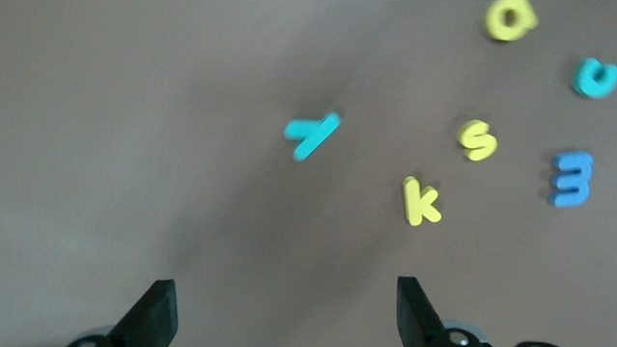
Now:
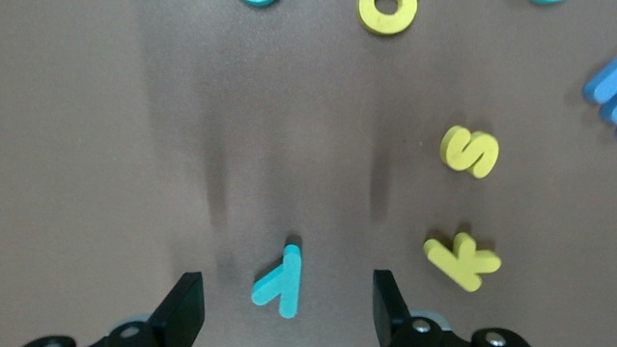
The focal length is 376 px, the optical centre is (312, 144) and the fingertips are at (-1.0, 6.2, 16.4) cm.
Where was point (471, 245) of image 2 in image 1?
[433, 197]
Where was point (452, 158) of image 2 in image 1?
[466, 136]
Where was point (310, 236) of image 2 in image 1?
[349, 119]
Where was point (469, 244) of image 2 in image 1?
[433, 195]
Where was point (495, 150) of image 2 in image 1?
[491, 150]
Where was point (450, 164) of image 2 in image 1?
[462, 139]
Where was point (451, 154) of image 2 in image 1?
[467, 133]
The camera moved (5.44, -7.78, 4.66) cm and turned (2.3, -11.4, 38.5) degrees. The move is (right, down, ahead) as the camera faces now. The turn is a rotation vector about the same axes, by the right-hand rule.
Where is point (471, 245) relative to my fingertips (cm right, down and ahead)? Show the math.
Same point in image 1: (433, 197)
Lens distortion: small
With the camera's turn undone = (433, 197) rotated by (-2.3, 11.4, -38.5) degrees = (530, 96)
Disparity in y = 96 - 245 = -149 px
Pixels from centre = 96 - 144 = -48 px
Depth = (focal length * move down - pixels from centre * move ahead) / disparity = (376 * (-7.78) - (-48) * 4.66) / (-149) = (-2925.28 - (-223.68)) / (-149) = -2701.6 / (-149) = 18.1 cm
Right of the camera: about 7.8 cm
Down from the camera: about 5.0 cm
Offset = (right, down, depth) - fingertips = (7.8, 5.0, 18.1) - (-1.0, 6.2, 16.4) = (8.8, -1.2, 1.7) cm
Between the fingers? no
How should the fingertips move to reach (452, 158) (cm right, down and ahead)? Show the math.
Same point in image 1: (466, 136)
Lens distortion: small
With the camera's turn undone = (466, 136) rotated by (-2.3, 11.4, -38.5) degrees = (516, 21)
Disparity in y = 21 - 158 = -137 px
Pixels from centre = 21 - 144 = -123 px
Depth = (focal length * move down - pixels from centre * move ahead) / disparity = (376 * (-7.78) - (-123) * 4.66) / (-137) = (-2925.28 - (-573.18)) / (-137) = -2352.1 / (-137) = 17.2 cm
Right of the camera = (x - centre x) * depth / focal length = (452 - 312) * 17.2 / 376 = 6.4 cm
Down from the camera = (y - centre y) * depth / focal length = (158 - 144) * 17.2 / 376 = 0.6 cm
Offset = (right, down, depth) - fingertips = (6.4, 0.6, 17.2) - (-1.0, 6.2, 16.4) = (7.4, -5.6, 0.8) cm
Between the fingers? no
